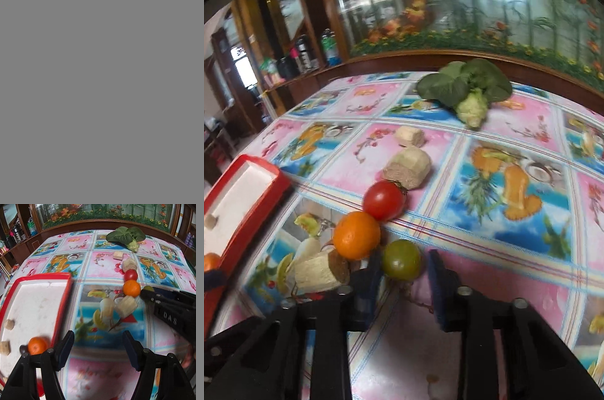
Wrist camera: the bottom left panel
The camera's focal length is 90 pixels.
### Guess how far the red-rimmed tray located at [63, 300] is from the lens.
About 5.6 inches.

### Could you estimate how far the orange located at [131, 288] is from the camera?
About 6.0 inches.

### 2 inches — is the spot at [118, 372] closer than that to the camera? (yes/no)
No.

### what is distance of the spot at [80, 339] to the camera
About 5.5 inches.

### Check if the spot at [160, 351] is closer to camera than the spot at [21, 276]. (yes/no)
Yes.

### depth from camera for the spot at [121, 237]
About 9.9 inches.

